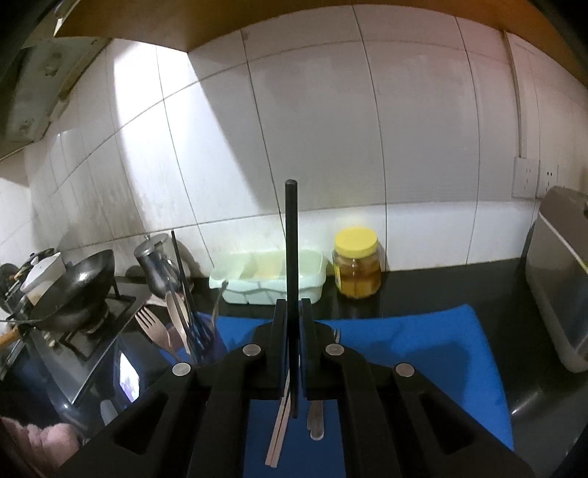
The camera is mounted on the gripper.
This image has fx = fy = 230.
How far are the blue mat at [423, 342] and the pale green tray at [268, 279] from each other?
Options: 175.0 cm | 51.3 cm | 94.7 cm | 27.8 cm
27.8 cm
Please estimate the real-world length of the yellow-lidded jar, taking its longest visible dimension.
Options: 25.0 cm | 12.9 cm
12.9 cm
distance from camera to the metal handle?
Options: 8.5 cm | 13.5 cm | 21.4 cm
21.4 cm
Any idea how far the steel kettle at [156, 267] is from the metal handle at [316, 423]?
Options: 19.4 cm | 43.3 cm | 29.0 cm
43.3 cm
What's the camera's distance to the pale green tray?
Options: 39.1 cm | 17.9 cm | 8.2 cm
39.1 cm
